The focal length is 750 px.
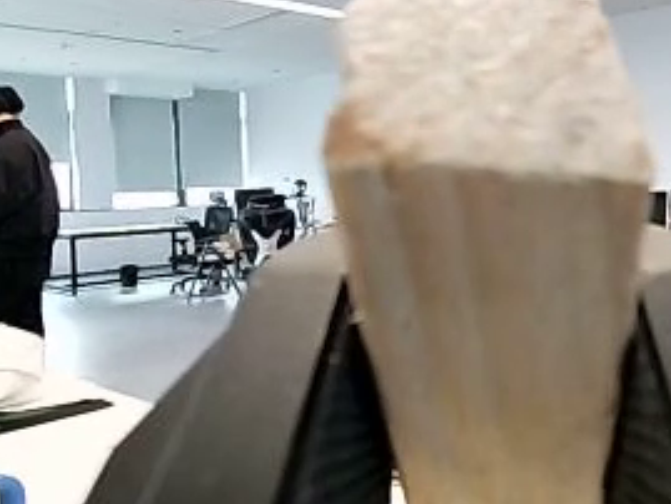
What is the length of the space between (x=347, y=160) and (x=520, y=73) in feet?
0.057

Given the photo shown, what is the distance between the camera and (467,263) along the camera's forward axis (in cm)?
6.2

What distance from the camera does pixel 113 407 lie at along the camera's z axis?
146.6cm

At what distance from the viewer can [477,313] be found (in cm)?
6.5

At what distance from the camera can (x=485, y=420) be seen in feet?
0.241

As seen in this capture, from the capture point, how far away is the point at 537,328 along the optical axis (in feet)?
0.213

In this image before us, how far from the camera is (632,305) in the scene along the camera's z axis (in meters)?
0.063

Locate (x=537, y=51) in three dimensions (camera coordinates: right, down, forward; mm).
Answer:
(18, -18, 65)

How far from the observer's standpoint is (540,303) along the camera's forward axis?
63 mm

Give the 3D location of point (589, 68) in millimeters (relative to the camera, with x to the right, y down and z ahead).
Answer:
(22, -16, 63)

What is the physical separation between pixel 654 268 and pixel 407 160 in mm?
30

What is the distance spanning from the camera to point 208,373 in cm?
6.9

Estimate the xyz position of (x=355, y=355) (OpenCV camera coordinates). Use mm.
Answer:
(2, 9, 72)

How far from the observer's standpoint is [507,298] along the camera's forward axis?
0.208ft

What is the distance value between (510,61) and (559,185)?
0.045ft
